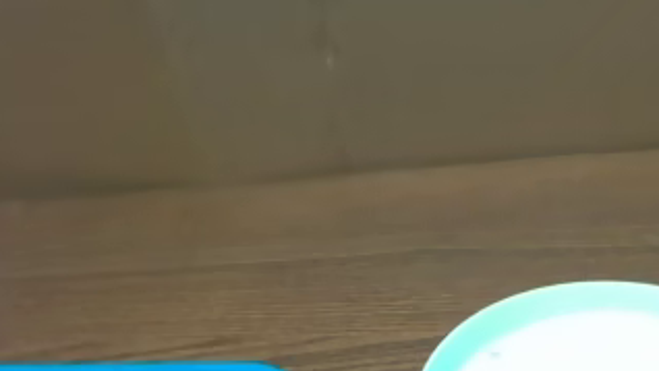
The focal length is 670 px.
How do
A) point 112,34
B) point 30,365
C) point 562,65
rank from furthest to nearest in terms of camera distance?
point 112,34 > point 562,65 > point 30,365

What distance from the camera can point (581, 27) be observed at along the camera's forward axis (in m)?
0.531

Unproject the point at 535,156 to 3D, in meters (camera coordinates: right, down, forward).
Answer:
(0.189, -0.026, 0.597)

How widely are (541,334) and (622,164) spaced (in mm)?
264

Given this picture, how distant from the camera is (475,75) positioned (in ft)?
1.886

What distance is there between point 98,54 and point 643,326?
0.540m

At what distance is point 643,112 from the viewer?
1.806 feet

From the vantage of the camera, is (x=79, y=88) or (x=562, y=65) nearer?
(x=562, y=65)

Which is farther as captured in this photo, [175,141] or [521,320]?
[175,141]

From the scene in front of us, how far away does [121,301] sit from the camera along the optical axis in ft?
1.721

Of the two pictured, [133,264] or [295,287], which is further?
[133,264]

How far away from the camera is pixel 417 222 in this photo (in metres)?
0.538

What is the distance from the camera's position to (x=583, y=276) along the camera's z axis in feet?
1.380

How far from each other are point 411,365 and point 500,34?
0.302m

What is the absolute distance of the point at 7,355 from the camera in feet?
1.604

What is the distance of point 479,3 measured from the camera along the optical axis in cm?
54.4

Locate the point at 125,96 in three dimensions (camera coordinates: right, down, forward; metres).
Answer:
(-0.195, -0.087, 0.682)

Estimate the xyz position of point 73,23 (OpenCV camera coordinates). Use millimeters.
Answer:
(-235, -150, 656)

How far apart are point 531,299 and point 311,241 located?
22.6 centimetres

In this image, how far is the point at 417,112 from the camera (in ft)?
1.991

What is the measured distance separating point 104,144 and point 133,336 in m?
0.296

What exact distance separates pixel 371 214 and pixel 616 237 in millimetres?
200

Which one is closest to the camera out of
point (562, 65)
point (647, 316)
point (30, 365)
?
point (647, 316)
